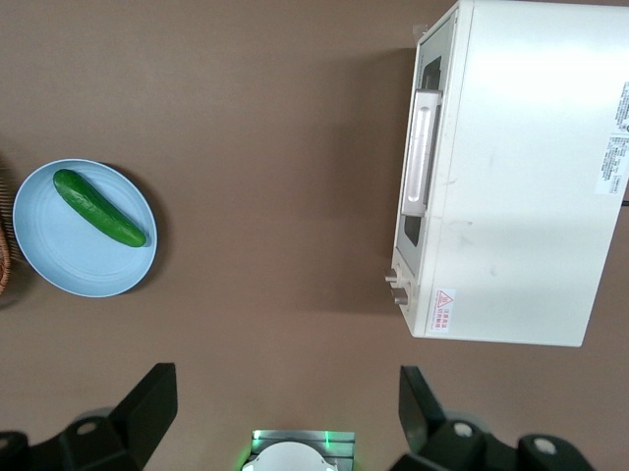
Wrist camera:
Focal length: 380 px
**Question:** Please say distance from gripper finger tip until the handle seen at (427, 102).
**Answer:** 32.8 cm

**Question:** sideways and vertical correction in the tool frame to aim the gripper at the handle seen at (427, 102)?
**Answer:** right 12.0 cm, up 16.0 cm

